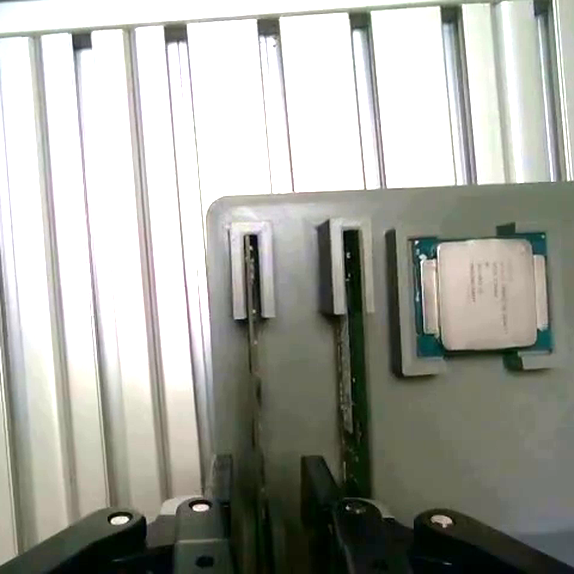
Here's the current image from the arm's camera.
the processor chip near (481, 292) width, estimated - 4.0 cm
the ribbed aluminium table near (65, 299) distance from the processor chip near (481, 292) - 16.7 cm
